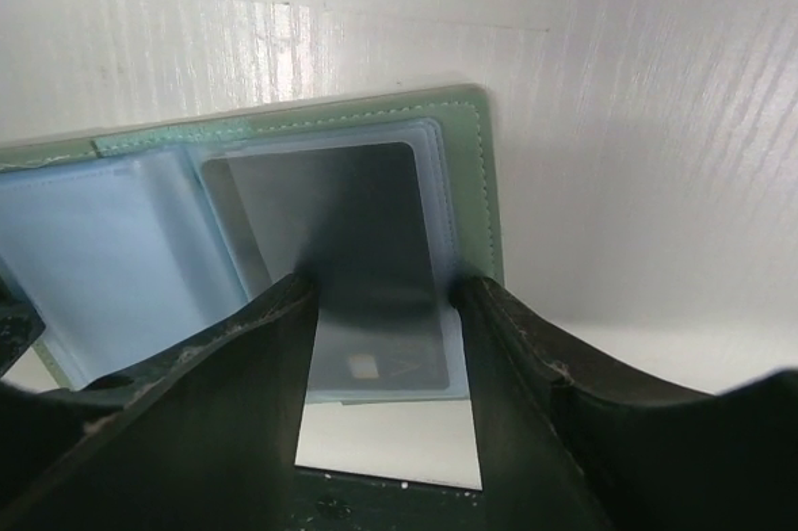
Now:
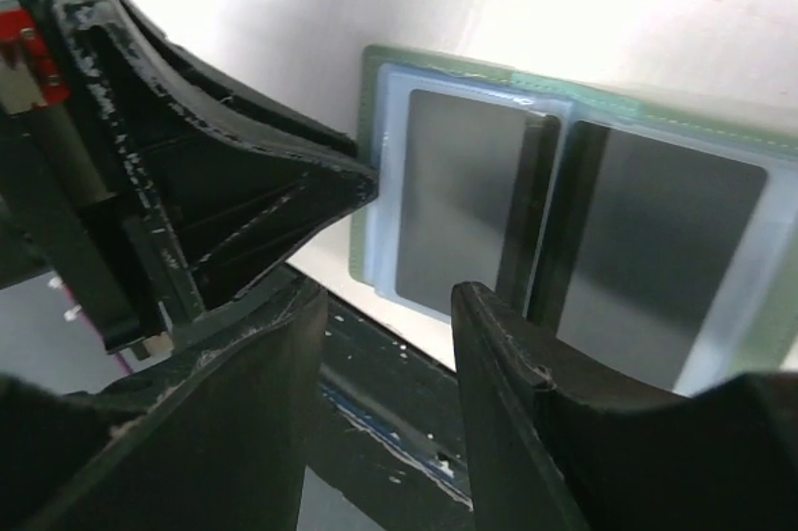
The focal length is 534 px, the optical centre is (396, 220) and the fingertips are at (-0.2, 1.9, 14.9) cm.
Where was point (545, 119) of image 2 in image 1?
[157, 180]
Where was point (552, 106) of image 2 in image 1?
[158, 161]
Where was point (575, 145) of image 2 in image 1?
[220, 191]
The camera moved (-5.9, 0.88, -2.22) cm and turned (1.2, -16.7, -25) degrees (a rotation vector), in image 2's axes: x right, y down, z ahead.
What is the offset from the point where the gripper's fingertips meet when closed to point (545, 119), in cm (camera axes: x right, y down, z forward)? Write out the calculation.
Same point in image 1: (157, 180)
Lens distortion: small
With the camera's turn undone = (157, 180) rotated by (-1.2, 16.7, 25) degrees = (355, 136)
Shift in x = 355 - 545 = -190 px
Pixels from centre = 355 - 396 = -41 px
Depth = (focal length × move right - pixels from centre × move ahead) / shift = (534 × (-5.9) - (-41) × (-2.22)) / (-190) = (-3150.6 - 91.02) / (-190) = -3241.62 / (-190) = 17.1 cm
Right of the camera = (x - centre x) × depth / focal length = (545 - 396) × 17.1 / 534 = 4.8 cm
Down from the camera = (y - centre y) × depth / focal length = (119 - 220) × 17.1 / 534 = -3.2 cm
From the fingertips = (right, down, depth) - fingertips = (4.8, -3.2, 17.1) - (-0.2, 1.9, 14.9) = (5.0, -5.1, 2.2) cm
Would closing now pinch that exact spot? no
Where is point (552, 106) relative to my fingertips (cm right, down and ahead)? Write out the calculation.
Same point in image 1: (158, 161)
Lens distortion: small
With the camera's turn undone = (158, 161) rotated by (-1.2, 16.7, 25) degrees = (364, 120)
Shift in x = 364 - 552 = -188 px
Pixels from centre = 364 - 396 = -32 px
Depth = (focal length × move right - pixels from centre × move ahead) / shift = (534 × (-5.9) - (-32) × (-2.22)) / (-188) = (-3150.6 - 71.04) / (-188) = -3221.64 / (-188) = 17.1 cm
Right of the camera = (x - centre x) × depth / focal length = (552 - 396) × 17.1 / 534 = 5.0 cm
Down from the camera = (y - centre y) × depth / focal length = (106 - 220) × 17.1 / 534 = -3.7 cm
From the fingertips = (right, down, depth) - fingertips = (5.0, -3.7, 17.1) - (-0.2, 1.9, 14.9) = (5.2, -5.6, 2.2) cm
Would closing now pinch that exact spot? no
